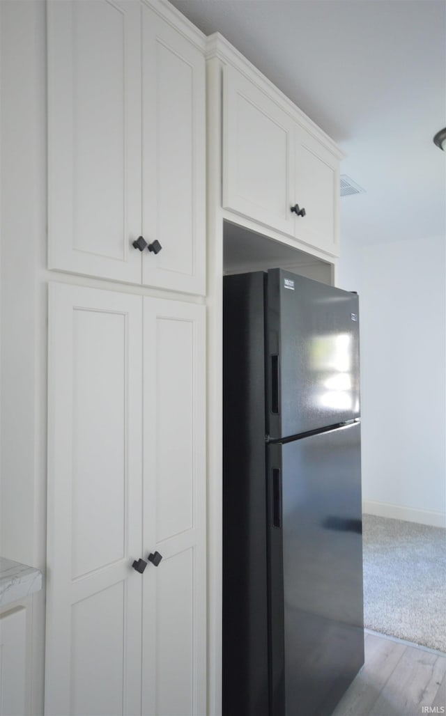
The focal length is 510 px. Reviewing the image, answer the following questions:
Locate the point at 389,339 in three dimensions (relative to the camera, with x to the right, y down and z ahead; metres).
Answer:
(1.54, -0.17, 4.68)

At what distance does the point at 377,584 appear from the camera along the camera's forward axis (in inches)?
126

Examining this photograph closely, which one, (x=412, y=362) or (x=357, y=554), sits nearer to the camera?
(x=357, y=554)

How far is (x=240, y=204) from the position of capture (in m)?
1.69

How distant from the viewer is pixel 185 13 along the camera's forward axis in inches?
62.4

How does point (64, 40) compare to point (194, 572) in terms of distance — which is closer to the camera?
point (64, 40)

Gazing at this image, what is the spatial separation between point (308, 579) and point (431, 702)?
3.14 feet

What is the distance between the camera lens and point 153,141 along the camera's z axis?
4.61 feet

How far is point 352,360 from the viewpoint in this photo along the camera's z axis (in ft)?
7.11

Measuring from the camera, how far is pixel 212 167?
1.62 m

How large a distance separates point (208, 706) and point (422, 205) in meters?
3.22

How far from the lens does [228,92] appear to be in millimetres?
1647

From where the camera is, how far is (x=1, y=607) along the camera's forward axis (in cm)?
100

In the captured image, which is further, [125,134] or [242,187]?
[242,187]

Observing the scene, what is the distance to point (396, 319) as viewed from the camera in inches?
183

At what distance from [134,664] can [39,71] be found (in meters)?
1.45

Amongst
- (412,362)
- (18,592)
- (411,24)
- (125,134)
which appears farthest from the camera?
(412,362)

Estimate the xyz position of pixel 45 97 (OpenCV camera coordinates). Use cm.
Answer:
(-39, -58, 112)

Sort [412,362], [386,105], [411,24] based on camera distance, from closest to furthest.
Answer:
[411,24] < [386,105] < [412,362]

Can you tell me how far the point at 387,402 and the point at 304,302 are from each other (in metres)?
3.22

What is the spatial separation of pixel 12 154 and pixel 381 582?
3.17 metres

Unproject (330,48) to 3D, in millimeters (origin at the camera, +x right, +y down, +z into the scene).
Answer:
(370, -1065, 1743)

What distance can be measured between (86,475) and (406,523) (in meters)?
3.96
